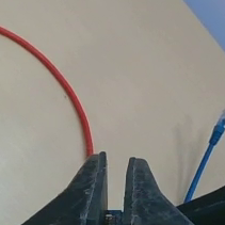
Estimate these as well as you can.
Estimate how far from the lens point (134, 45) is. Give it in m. 0.534
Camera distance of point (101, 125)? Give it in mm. 429
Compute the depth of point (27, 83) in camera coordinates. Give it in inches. 15.7
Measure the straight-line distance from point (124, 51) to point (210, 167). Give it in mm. 177
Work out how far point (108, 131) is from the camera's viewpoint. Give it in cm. 43.0
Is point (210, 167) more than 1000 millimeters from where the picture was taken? no
